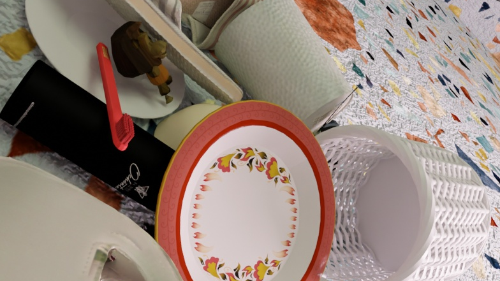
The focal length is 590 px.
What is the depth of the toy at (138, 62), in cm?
63.2
